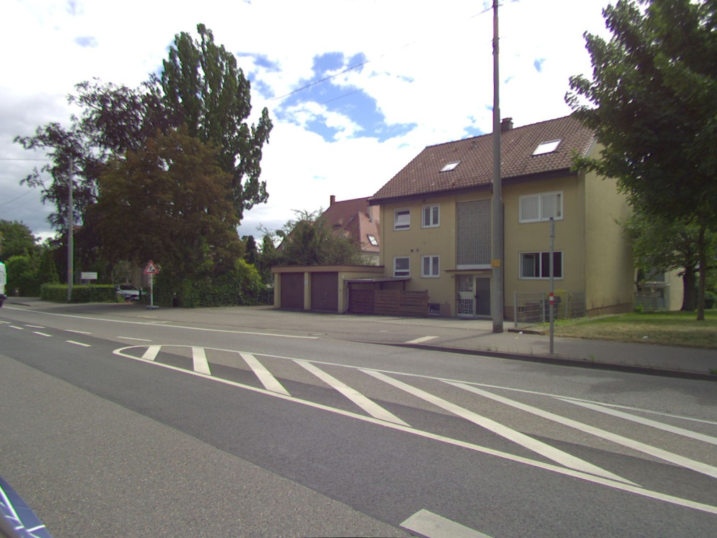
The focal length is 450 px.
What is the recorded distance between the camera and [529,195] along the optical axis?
21.5 metres

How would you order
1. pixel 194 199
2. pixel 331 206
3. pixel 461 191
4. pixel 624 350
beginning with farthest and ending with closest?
pixel 331 206
pixel 194 199
pixel 461 191
pixel 624 350

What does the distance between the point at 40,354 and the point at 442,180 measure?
67.4 feet

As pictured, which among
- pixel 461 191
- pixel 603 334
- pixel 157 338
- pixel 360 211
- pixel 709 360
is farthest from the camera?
pixel 360 211

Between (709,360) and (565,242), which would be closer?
(709,360)

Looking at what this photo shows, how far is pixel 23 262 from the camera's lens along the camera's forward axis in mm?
47708

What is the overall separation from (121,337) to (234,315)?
12098mm

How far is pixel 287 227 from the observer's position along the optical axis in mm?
34142

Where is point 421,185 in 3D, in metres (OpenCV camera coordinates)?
(3.66, -4.76, 26.26)

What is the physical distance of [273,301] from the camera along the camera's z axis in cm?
3159

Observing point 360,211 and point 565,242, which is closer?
point 565,242

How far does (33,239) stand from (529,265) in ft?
243

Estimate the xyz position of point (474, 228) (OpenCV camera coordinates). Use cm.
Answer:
(595, -201, 2302)

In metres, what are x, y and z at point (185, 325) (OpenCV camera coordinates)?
(-7.87, 2.48, 20.24)

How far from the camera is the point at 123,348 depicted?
1176 cm

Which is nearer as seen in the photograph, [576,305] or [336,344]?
[336,344]

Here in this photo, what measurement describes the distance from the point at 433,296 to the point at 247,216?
109 ft

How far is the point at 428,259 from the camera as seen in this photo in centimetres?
2469

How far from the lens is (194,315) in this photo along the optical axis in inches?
1045

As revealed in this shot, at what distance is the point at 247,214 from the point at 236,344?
135ft

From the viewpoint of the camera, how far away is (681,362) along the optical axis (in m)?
9.27

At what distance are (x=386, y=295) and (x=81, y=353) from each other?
59.0 ft

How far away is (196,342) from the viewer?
44.0ft
